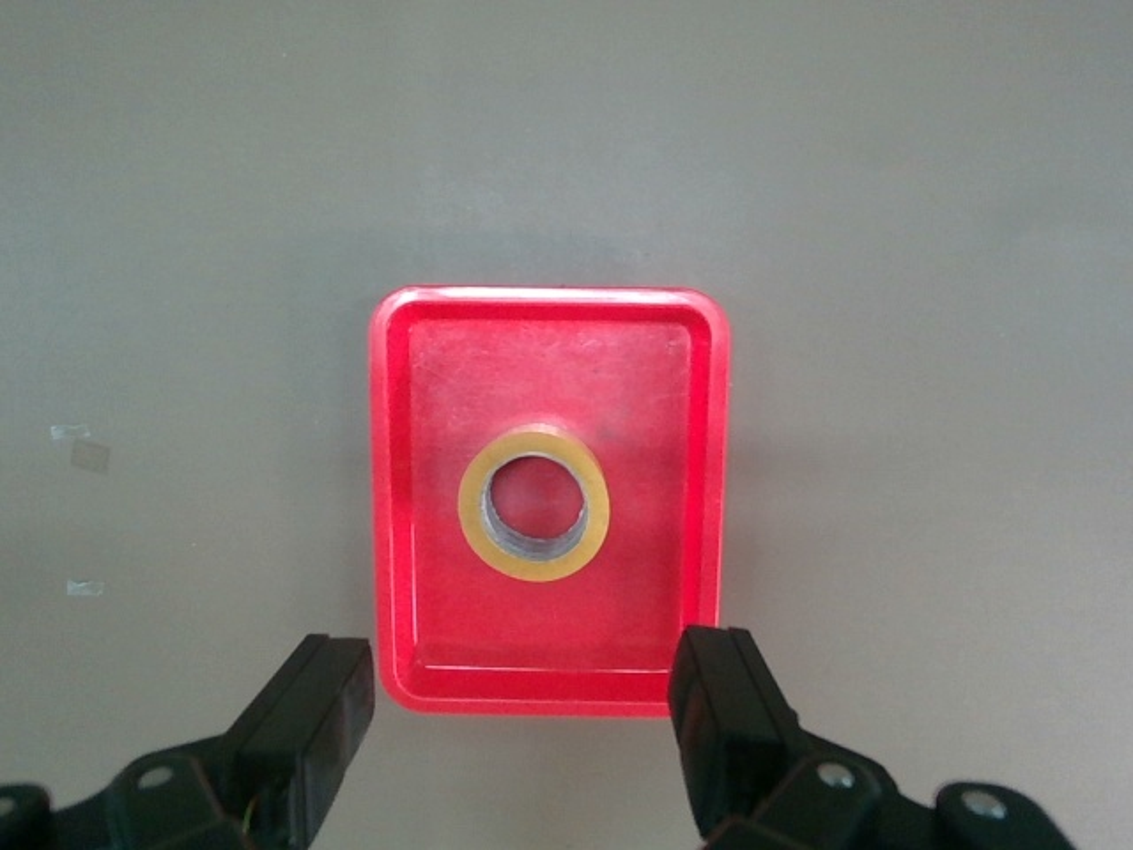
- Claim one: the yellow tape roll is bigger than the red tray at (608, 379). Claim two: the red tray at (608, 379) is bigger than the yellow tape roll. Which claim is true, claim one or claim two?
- Claim two
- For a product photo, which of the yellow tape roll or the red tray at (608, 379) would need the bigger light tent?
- The red tray
